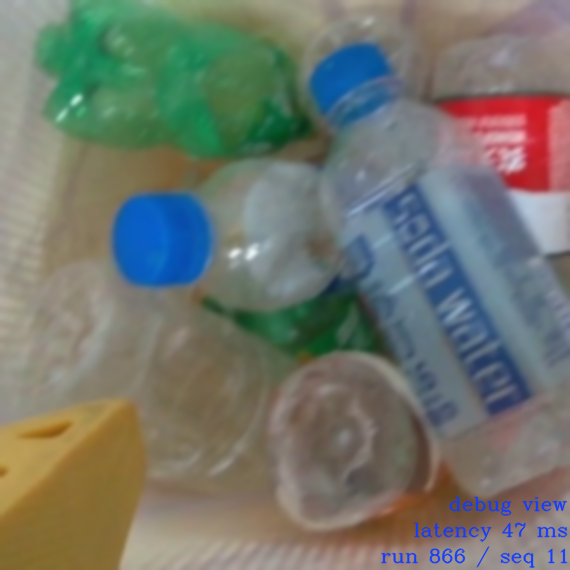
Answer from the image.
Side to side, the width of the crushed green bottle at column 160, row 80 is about 55 millimetres.
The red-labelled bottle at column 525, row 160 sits 241 millimetres from the camera.
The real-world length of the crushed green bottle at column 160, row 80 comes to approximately 114 millimetres.
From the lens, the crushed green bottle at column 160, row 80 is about 245 millimetres away.
